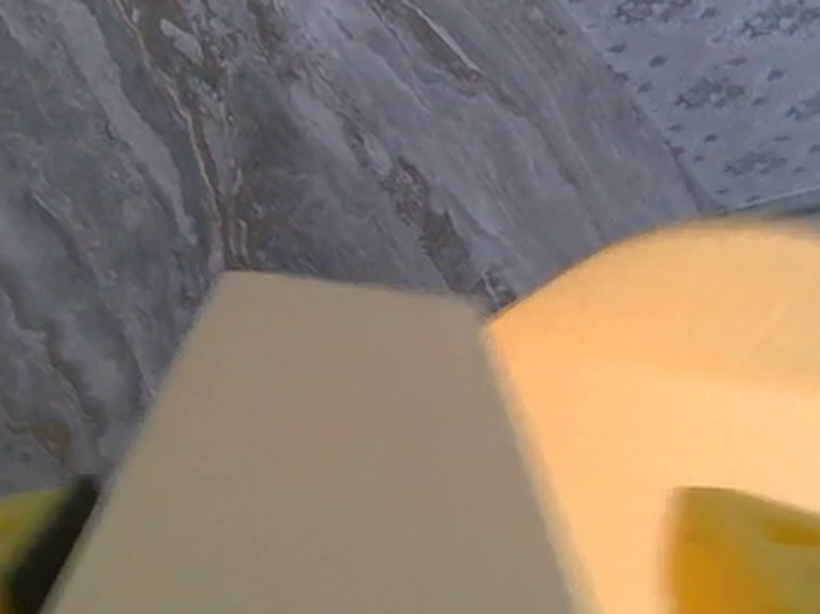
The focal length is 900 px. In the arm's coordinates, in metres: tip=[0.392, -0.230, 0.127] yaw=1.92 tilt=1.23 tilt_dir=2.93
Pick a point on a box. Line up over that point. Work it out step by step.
Box: pixel (314, 544)
Going straight down, the gripper lands at: (381, 539)
Error right in the image ~ -0.020 m
Error up in the image ~ -0.002 m
Image right, in the arm's axes = (cos(yaw), sin(yaw)) = (cos(1.92), sin(1.92)) = (-0.342, 0.940)
Image up, in the arm's axes = (-sin(yaw), cos(yaw)) = (-0.940, -0.342)
Move = error right * image right + error up * image up = -0.020 * (-0.342, 0.940) + (-0.002) * (-0.940, -0.342) = (0.009, -0.018) m
Goal = tip + move = (0.392, -0.230) + (0.009, -0.018) = (0.401, -0.248) m
Length of the move = sqrt(0.009**2 + (-0.018)**2) = 0.02012 m
Lined up to begin with (within 0.02 m)? 0.02012 >= 0.02, so no
